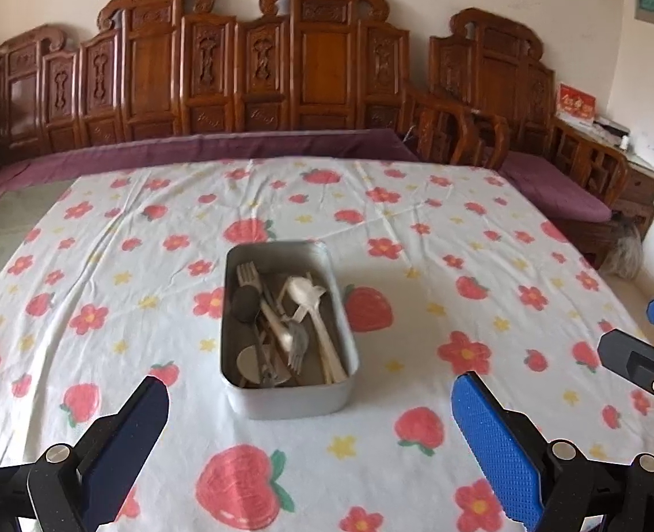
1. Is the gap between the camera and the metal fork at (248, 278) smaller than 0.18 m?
no
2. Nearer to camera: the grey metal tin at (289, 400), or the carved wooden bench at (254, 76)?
the grey metal tin
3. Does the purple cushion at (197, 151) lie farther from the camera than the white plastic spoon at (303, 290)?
yes
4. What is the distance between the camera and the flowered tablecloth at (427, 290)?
approximately 46.3 cm
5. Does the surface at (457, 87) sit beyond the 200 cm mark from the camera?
no
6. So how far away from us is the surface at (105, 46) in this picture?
approximately 105.6 cm
